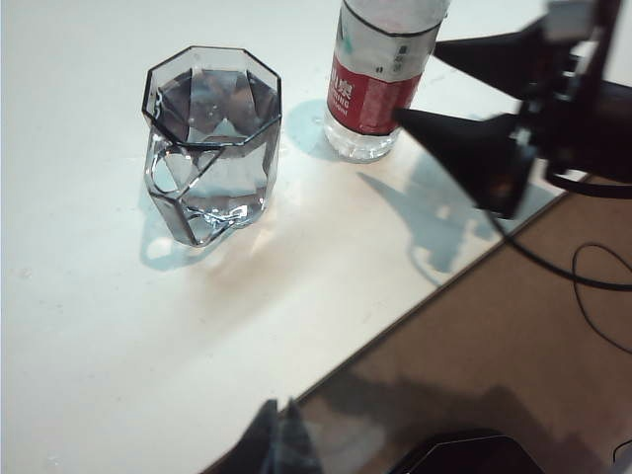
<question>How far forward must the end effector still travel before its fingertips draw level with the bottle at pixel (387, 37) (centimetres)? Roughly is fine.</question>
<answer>24 cm or so.</answer>
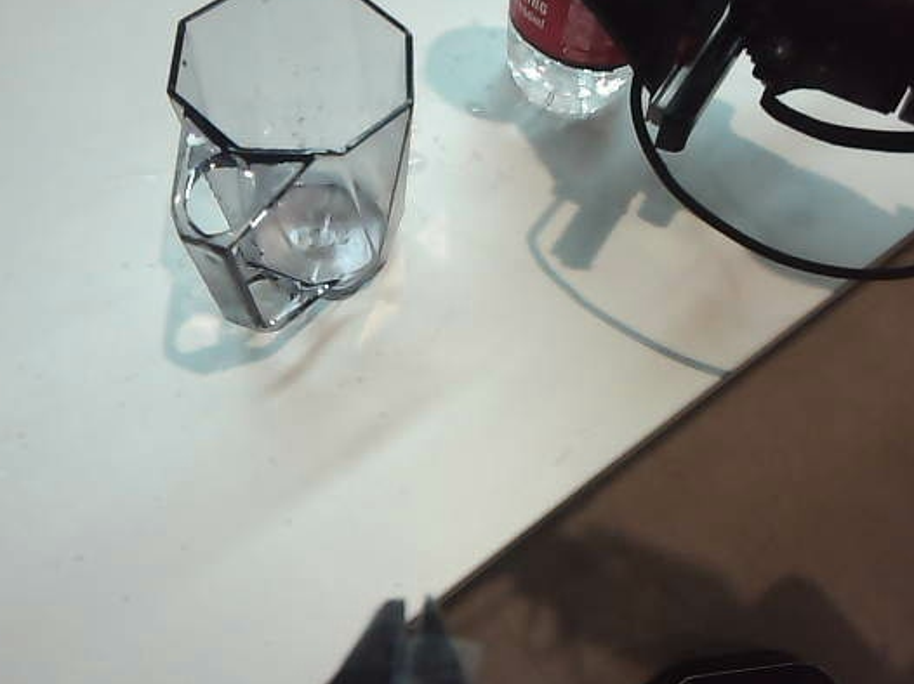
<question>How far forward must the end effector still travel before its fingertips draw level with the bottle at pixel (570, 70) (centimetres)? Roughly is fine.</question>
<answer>29 cm or so.</answer>
